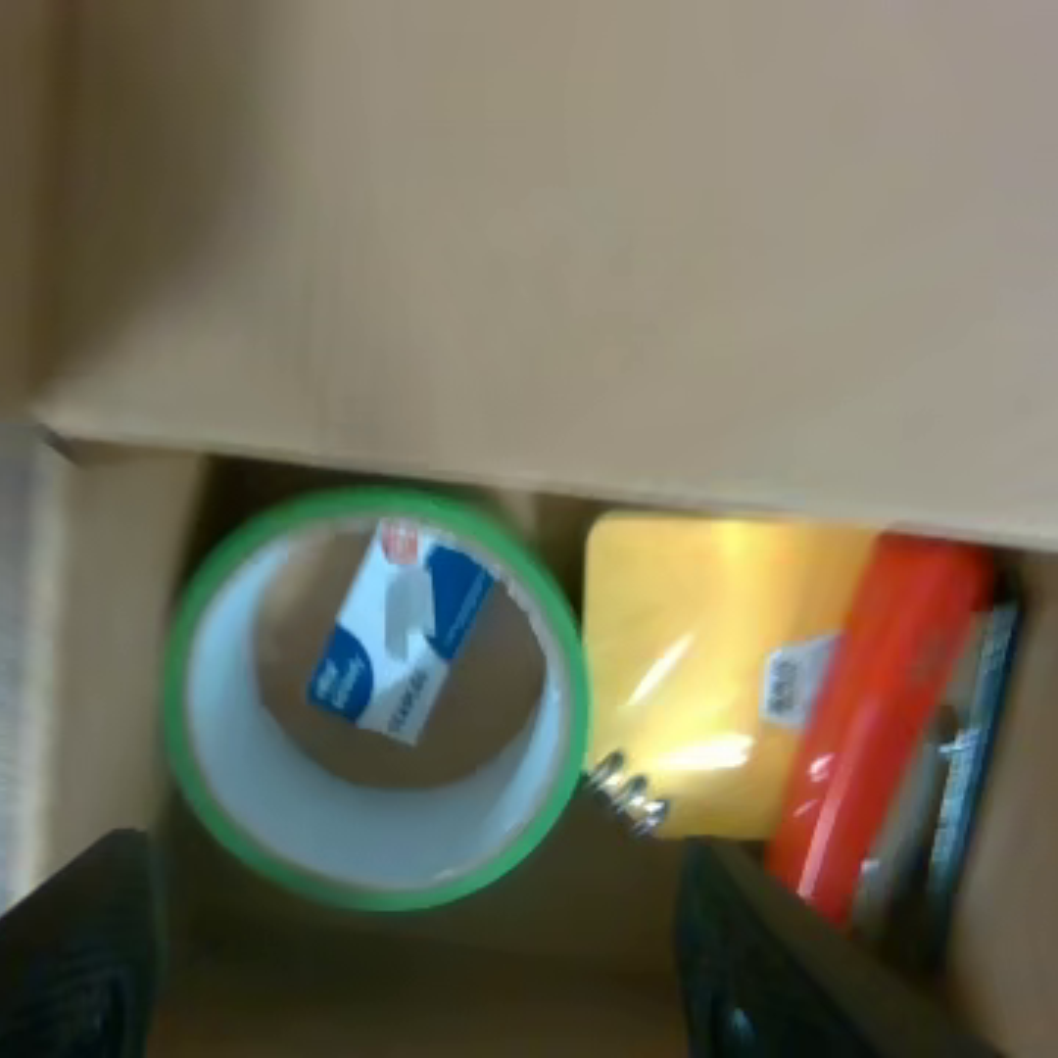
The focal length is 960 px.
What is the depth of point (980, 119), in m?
0.130
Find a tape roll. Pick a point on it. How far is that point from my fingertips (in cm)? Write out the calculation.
Where the fingertips would meet: pixel (418, 876), depth ≈ 9.5 cm
Tape roll: pixel (374, 850), depth ≈ 21.2 cm
Ahead = object depth - fingertip depth = 21.2 - 9.5 = 11.7 cm
Right of the fingertips ≈ -1.0 cm
Down from the fingertips ≈ 3.7 cm
Distance = √(ahead² + right² + down²) = √(11.7² + (-1.0)² + 3.7²) = 12.3 cm
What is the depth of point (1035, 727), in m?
0.197
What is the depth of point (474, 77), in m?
0.134
